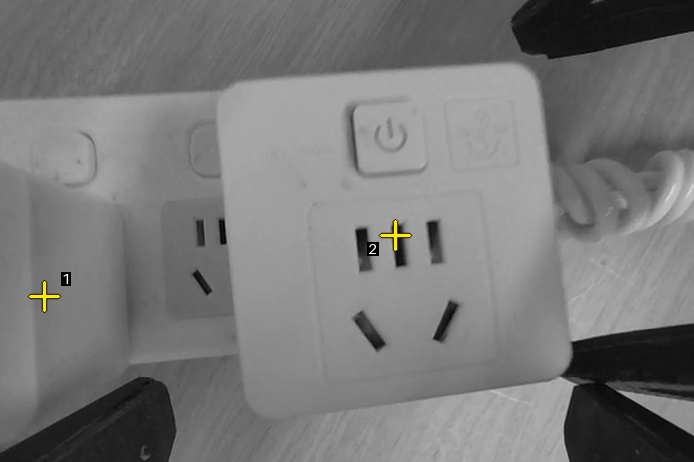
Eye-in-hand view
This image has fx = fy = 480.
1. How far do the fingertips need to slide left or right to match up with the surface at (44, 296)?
Left by 2.3 in
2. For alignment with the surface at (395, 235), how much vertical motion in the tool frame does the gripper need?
Up by 1.4 in
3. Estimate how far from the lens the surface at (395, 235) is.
About 3.3 in
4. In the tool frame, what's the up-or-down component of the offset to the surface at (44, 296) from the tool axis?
Up by 1.0 in
